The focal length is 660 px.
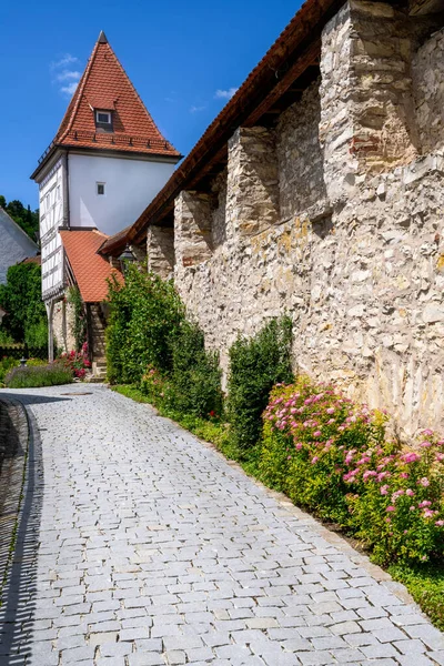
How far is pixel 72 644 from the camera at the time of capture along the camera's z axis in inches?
134

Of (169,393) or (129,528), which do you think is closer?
(129,528)

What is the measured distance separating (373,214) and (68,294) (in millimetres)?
18981

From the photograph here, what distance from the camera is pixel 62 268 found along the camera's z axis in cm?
2403

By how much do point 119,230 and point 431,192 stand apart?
71.2 ft

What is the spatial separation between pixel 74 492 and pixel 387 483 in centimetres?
327

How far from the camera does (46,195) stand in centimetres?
2780

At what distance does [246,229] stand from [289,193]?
78 cm

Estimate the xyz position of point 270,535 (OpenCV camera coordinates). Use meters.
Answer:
(0.37, 1.55, 5.05)

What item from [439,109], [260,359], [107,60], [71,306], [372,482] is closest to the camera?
[372,482]

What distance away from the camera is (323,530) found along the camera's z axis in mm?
5152

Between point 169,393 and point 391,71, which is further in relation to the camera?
point 169,393

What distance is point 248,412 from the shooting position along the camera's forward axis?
7414 mm

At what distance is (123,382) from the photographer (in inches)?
695

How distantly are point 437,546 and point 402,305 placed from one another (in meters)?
1.86

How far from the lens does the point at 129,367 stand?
16.1m

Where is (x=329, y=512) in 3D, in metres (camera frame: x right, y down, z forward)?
(0.85, 1.43, 5.27)

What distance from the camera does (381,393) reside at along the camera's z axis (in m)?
5.52

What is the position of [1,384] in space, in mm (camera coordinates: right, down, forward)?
(-6873, 1610, 20625)

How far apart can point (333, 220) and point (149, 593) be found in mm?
3886

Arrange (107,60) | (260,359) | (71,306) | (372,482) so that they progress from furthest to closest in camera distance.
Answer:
(107,60) → (71,306) → (260,359) → (372,482)

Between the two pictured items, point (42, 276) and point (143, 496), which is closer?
point (143, 496)

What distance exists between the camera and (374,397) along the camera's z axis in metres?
5.61
